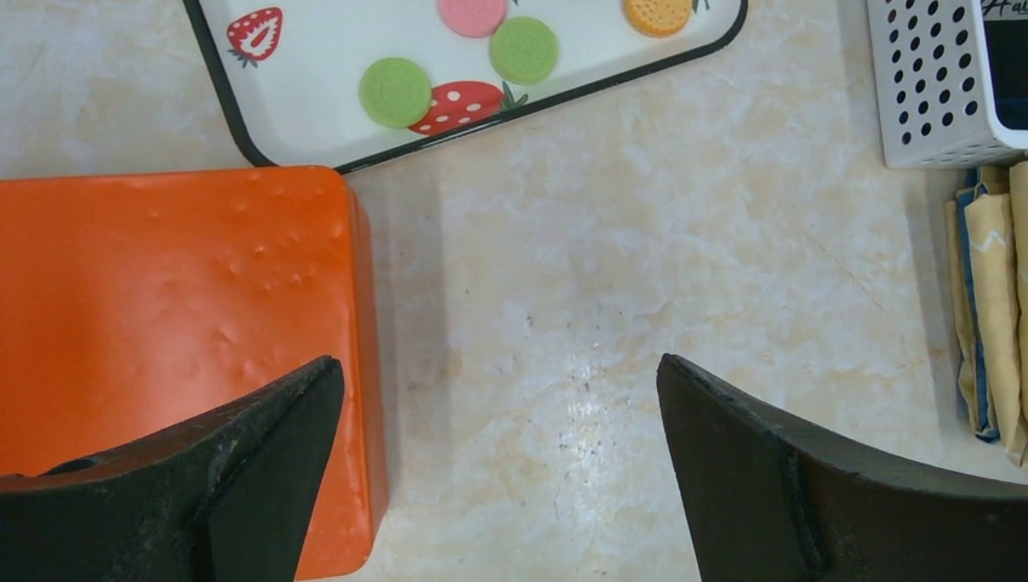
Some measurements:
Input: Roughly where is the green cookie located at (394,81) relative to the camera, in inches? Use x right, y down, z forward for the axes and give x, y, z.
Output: -3.0, -5.4, 13.2
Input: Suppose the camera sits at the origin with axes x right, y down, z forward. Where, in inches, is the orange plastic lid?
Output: -6.1, -0.3, 9.7
